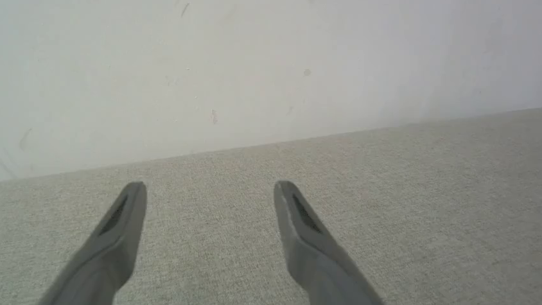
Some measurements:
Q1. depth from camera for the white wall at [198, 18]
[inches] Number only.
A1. 13.3

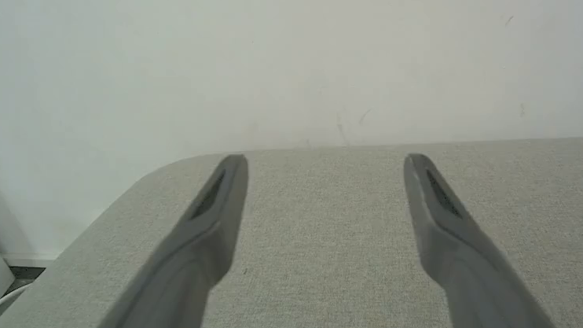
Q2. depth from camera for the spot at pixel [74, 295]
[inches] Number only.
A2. 13.7

